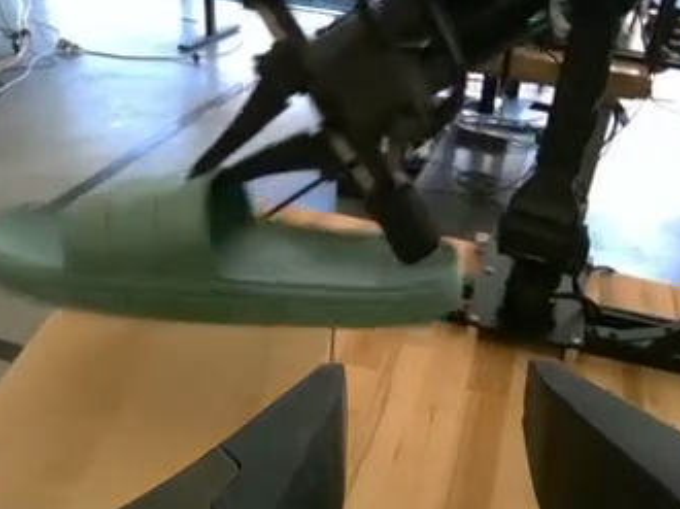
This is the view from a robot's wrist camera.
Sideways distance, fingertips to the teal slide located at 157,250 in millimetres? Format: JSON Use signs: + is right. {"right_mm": -122}
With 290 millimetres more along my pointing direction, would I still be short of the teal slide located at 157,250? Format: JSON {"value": false}
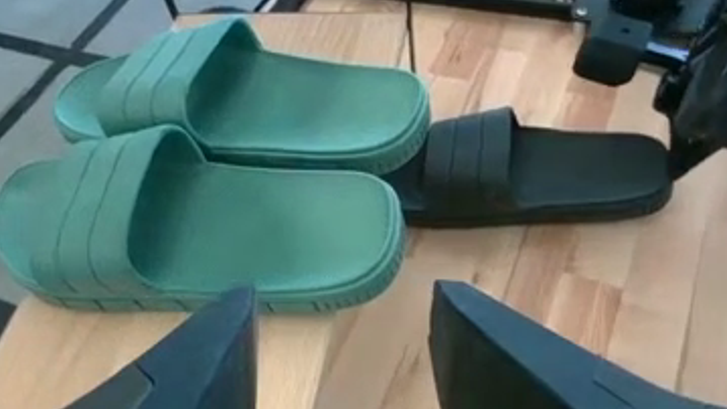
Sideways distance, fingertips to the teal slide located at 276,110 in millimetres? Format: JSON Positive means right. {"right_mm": -19}
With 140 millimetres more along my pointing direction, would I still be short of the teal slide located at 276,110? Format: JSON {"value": true}
